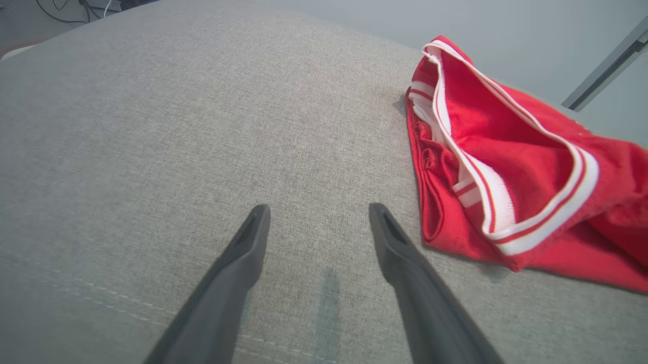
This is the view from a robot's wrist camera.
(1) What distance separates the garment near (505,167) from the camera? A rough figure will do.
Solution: 16 cm
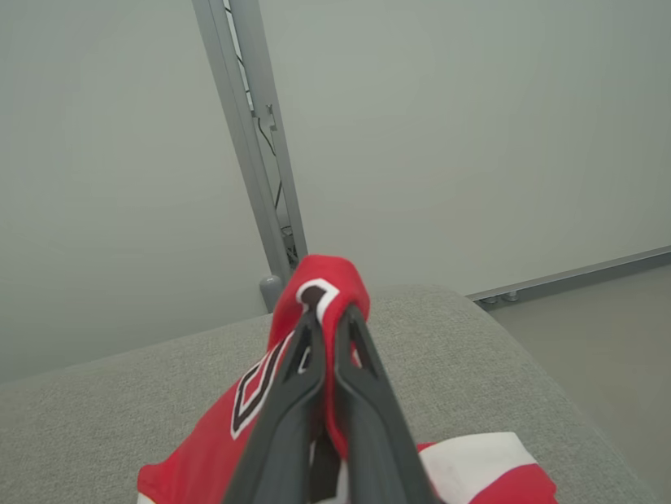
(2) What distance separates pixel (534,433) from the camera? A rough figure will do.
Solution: 25 cm
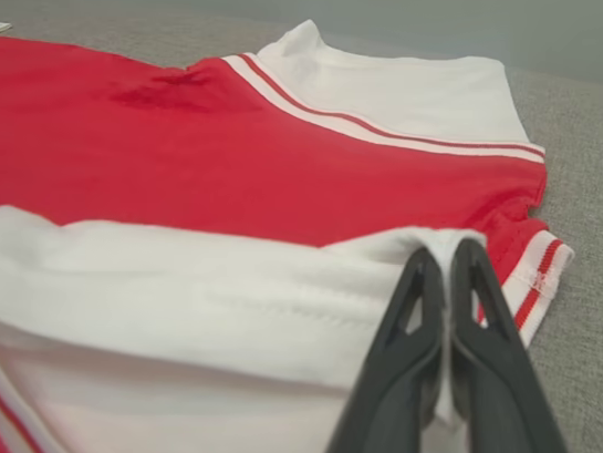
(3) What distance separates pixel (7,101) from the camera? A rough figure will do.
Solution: 29 cm
